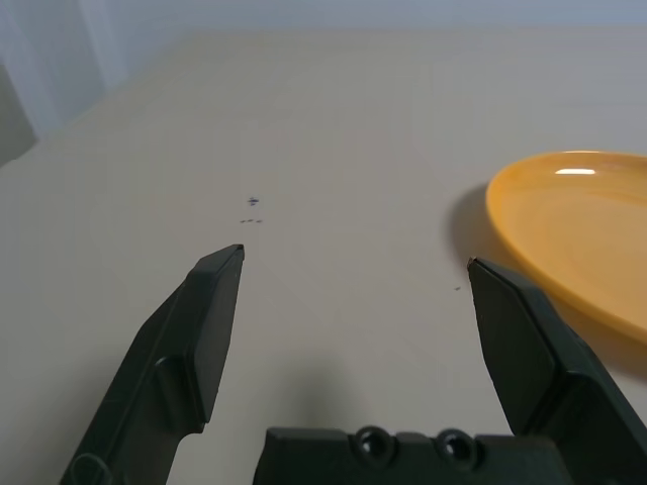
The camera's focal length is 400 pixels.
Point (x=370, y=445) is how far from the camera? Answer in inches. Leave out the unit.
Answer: 2.4
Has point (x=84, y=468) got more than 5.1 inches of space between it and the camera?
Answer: No.
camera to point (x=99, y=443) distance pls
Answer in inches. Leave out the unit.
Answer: 2.4
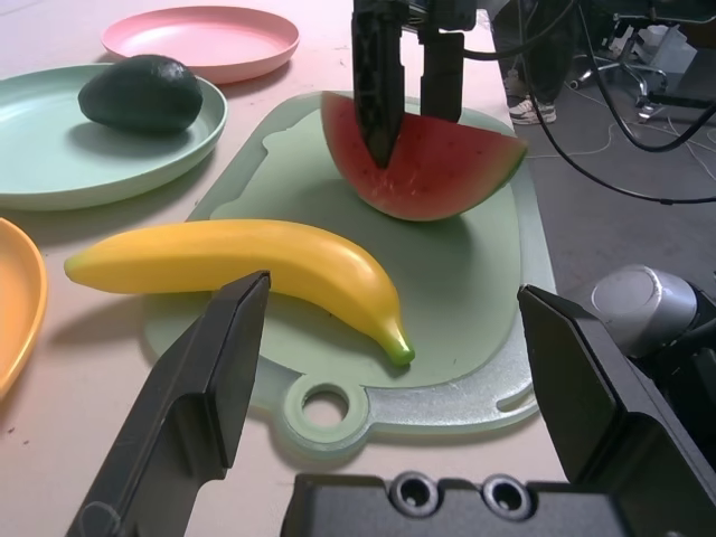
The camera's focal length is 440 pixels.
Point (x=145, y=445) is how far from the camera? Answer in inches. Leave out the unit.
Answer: 2.7
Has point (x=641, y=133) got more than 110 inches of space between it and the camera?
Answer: No.
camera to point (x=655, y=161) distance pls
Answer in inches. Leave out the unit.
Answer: 78.6
